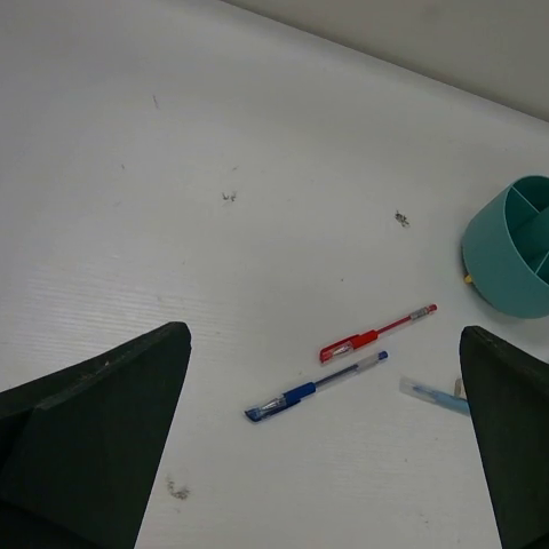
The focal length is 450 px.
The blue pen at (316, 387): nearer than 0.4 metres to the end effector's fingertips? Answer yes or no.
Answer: yes
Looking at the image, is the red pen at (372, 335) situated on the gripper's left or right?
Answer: Right, judging by the image.
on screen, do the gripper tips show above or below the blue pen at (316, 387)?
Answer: The gripper tips appear above the blue pen at (316, 387) in the 2D image.
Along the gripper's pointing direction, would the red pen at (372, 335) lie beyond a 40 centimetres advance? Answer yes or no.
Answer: no
